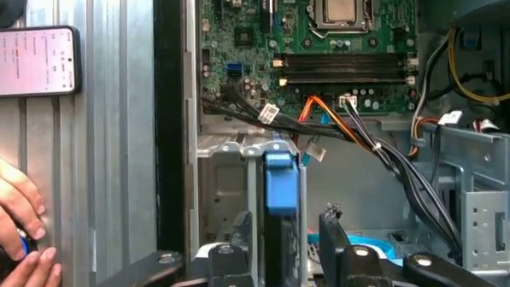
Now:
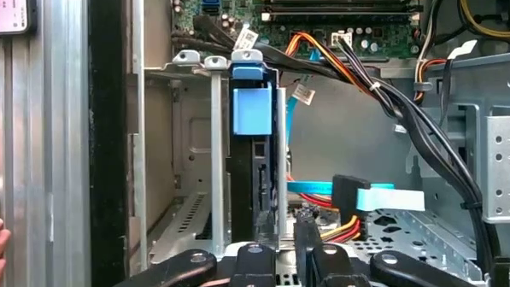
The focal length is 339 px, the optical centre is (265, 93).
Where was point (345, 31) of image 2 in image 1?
[351, 93]
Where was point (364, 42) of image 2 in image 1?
[367, 101]
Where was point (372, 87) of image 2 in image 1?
[374, 148]
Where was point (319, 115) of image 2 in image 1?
[328, 162]
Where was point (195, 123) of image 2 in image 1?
[220, 170]
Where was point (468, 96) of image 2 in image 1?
[455, 156]
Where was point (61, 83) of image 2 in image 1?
[102, 134]
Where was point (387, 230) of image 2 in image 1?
hidden
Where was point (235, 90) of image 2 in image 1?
[267, 172]
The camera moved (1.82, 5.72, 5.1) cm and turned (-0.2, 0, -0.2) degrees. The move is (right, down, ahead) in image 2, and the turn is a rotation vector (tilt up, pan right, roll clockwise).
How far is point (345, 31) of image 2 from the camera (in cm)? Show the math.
Same point in image 1: (351, 93)
Lens distortion: small
With the camera's turn undone = (351, 93) rotated by (0.2, 0, 0.2) degrees = (351, 92)
Parallax in y = 92 − 31 = 61 px
Pixels from centre = 92 − 93 = -1 px
Depth = (focal length × move down − pixels from centre × move ahead) ÷ parallax = (339 × 5.72 − (-1) × 5.1) ÷ 61 = (1939.08 − (-5.1)) ÷ 61 = 1944.18 ÷ 61 = 31.9 cm
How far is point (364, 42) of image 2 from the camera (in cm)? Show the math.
Same point in image 1: (367, 101)
Lens distortion: small
With the camera's turn undone = (367, 101) rotated by (0.2, 0, 0.2) degrees = (367, 100)
Parallax in y = 100 − 42 = 58 px
Pixels from centre = 100 − 93 = 7 px
Depth = (focal length × move down − pixels from centre × move ahead) ÷ parallax = (339 × 5.72 − 7 × 5.1) ÷ 58 = (1939.08 − 35.7) ÷ 58 = 1903.38 ÷ 58 = 32.8 cm
